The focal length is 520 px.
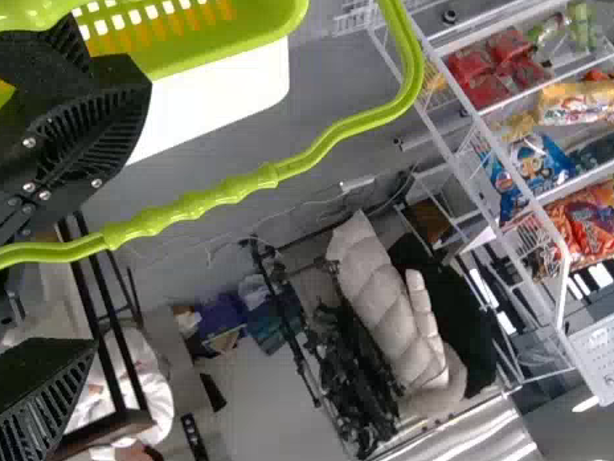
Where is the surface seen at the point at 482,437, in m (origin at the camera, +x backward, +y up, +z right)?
(-3.546, -1.378, 1.163)

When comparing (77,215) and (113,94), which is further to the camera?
(77,215)

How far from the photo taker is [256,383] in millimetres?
4624

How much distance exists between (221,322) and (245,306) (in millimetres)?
236

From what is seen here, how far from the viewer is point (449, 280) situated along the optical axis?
333.7cm

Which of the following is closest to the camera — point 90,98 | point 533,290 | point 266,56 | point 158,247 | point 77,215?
point 90,98

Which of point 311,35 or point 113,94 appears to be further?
point 311,35

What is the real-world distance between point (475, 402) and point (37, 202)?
3.73 m

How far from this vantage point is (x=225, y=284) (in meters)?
4.01

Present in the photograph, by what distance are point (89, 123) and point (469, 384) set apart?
3.33 metres

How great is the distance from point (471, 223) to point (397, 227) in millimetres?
546

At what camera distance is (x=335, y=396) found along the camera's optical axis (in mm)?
3155

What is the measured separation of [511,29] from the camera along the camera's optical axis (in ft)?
5.34

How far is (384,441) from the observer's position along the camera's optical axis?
318.1 centimetres

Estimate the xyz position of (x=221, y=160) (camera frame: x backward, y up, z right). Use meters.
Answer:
(-2.455, 0.332, -0.407)

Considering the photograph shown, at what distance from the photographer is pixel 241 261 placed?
12.209 ft

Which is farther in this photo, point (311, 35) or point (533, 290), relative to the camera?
point (311, 35)

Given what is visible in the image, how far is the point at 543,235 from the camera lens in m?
1.44

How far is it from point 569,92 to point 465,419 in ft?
8.81

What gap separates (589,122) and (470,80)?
1.339 ft

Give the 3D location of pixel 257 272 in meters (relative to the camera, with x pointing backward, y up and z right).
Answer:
(-4.078, -0.325, -0.391)

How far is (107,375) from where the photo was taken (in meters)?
1.59

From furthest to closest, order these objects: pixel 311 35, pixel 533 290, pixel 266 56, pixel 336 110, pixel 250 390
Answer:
pixel 250 390
pixel 336 110
pixel 311 35
pixel 533 290
pixel 266 56
